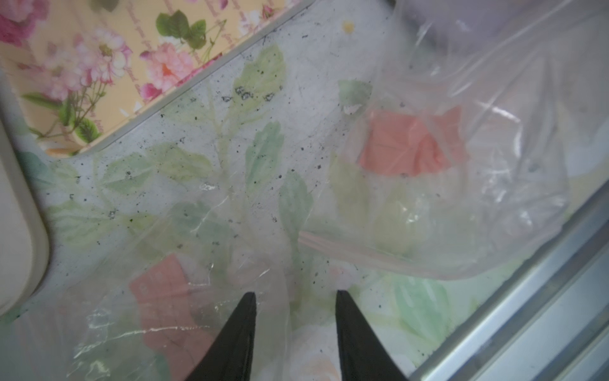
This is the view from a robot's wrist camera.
<question>Is the yellow flowered rectangular tray at (98,61) beyond where the jaws end up after a 5 centimeters advance along their pointing direction? Return a boolean.</question>
<answer>true</answer>
<question>Is the ziploc bag at (134,324) beyond where the jaws end up after a 1 centimeter advance along their pointing direction? Return a boolean.</question>
<answer>true</answer>
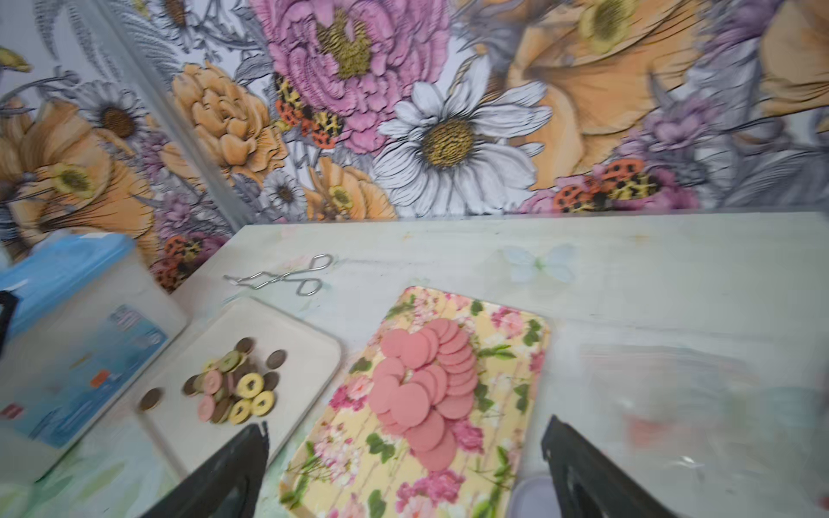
<question>Is the tray at (352,473) beyond where the jaws end up after a 20 centimeters advance along their pointing direction? Return a boolean.</question>
<answer>false</answer>
